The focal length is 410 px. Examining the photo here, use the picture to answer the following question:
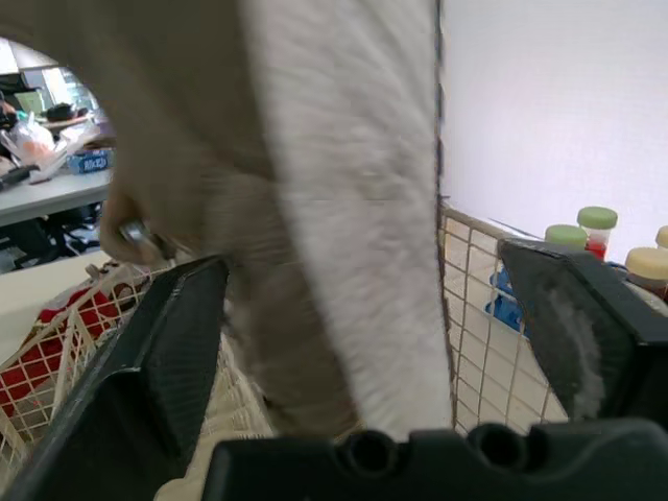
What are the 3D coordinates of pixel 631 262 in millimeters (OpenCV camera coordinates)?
(267, 10, 368)

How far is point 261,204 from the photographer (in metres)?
0.084

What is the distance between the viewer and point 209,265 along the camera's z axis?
3.41 inches

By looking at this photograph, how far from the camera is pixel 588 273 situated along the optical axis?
7.3 cm

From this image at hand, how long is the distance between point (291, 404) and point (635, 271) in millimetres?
381

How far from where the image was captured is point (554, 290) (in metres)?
0.079

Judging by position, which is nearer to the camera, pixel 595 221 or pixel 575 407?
pixel 575 407

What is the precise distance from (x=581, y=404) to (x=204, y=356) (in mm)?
70

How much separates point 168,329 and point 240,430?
0.987ft

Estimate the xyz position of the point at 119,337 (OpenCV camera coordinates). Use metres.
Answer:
(-0.036, 0.014, 0.066)

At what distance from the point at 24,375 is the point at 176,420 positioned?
407mm

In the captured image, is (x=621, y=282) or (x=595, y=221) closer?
(x=621, y=282)

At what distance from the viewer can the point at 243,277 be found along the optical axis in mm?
98

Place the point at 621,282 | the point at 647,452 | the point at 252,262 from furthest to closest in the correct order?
the point at 252,262
the point at 621,282
the point at 647,452

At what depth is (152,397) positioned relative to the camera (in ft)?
0.201

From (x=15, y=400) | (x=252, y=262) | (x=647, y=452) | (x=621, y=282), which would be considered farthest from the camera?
(x=15, y=400)

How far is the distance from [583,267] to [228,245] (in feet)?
0.243

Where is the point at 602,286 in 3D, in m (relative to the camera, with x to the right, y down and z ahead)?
(0.045, 0.006, 0.069)

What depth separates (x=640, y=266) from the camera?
1.187ft

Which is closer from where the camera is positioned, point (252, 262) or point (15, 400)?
point (252, 262)

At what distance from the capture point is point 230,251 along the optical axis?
0.313ft

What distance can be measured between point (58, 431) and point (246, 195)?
0.051 m

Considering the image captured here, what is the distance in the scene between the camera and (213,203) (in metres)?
0.091
